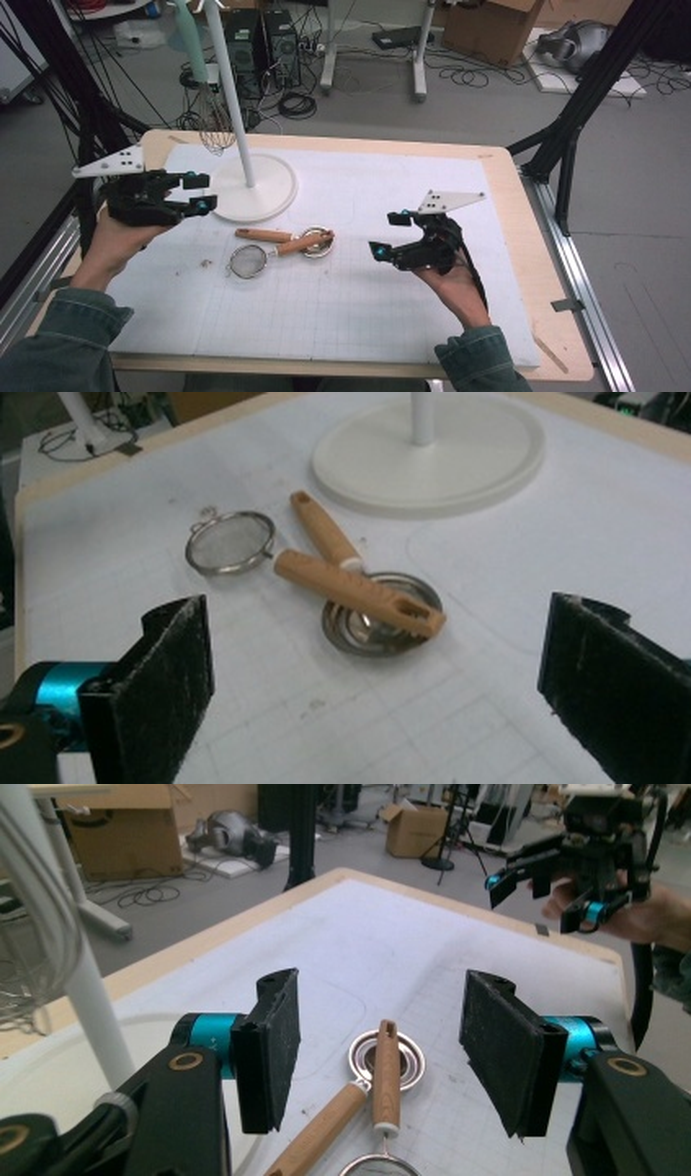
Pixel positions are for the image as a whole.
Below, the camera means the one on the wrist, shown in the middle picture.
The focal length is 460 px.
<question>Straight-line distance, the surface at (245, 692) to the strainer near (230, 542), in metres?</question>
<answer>Somewhere around 0.146 metres.</answer>
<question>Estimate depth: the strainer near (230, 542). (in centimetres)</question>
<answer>Maybe 37.1 centimetres.</answer>
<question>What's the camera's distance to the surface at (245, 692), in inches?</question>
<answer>About 10.6 inches.</answer>
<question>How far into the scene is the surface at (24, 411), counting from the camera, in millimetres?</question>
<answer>Somewhere near 2358 millimetres.</answer>
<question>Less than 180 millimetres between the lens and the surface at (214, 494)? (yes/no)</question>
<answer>no</answer>
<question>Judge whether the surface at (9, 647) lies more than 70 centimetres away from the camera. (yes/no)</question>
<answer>yes</answer>
